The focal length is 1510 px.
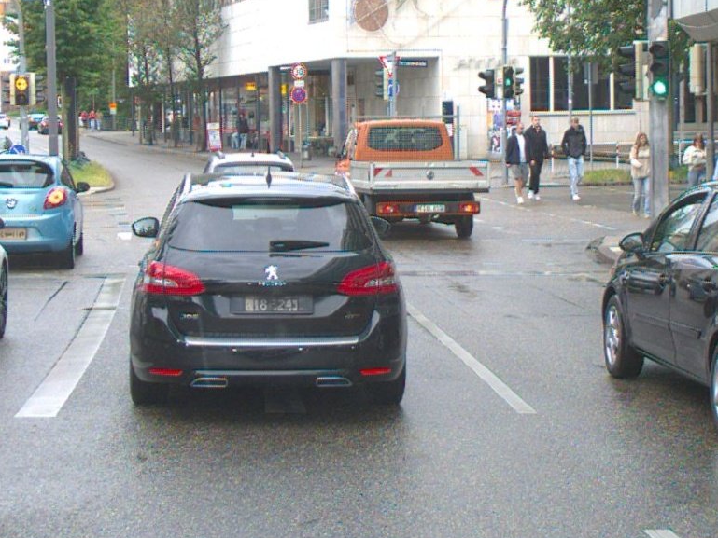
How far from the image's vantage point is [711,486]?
7846 mm

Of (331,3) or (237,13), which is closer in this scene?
(331,3)

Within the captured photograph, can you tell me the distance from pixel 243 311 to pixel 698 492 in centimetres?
282

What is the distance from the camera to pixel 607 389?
1067cm

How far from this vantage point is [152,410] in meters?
9.48

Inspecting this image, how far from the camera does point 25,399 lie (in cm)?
968

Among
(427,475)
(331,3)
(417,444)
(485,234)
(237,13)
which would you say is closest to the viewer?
(427,475)

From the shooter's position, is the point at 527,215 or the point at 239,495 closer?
the point at 239,495

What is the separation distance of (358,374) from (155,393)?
1.31 meters

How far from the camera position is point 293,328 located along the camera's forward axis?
8888mm

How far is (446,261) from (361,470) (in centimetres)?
1336

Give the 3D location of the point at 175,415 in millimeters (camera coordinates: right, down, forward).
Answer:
(-1126, 856, 9297)

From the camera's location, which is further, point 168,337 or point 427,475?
point 168,337

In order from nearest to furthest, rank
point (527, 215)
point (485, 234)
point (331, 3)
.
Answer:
point (485, 234)
point (527, 215)
point (331, 3)

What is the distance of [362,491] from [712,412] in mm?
3261

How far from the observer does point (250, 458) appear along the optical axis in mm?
8595

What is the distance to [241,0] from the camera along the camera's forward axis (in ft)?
248

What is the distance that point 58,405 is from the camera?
9647 millimetres

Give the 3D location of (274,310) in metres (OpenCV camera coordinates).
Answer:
(-0.49, 0.23, 8.85)

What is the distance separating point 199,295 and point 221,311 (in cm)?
17

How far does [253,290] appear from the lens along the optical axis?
8864 mm

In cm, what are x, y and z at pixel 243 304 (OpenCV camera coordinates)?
(-68, 20, 883)

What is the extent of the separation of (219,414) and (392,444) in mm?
1177
